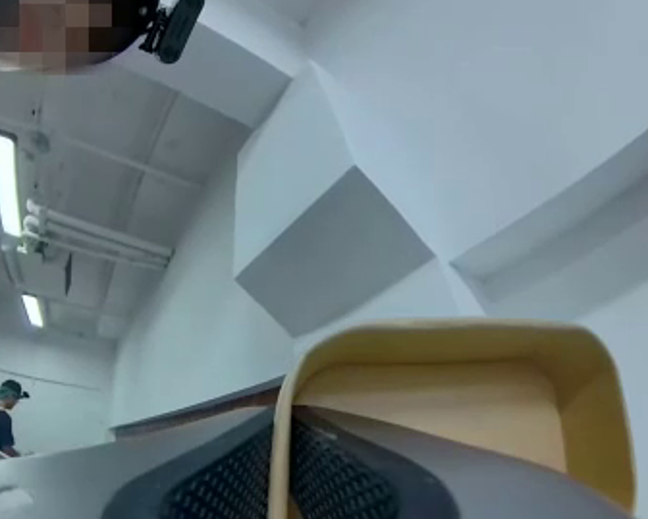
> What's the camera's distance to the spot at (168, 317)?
185 cm
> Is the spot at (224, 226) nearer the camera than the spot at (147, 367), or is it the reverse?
The spot at (224, 226)
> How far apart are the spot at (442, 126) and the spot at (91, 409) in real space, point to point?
512 cm
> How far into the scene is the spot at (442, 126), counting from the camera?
56 cm
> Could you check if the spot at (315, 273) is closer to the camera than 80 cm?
Yep
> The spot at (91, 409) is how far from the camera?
318 cm
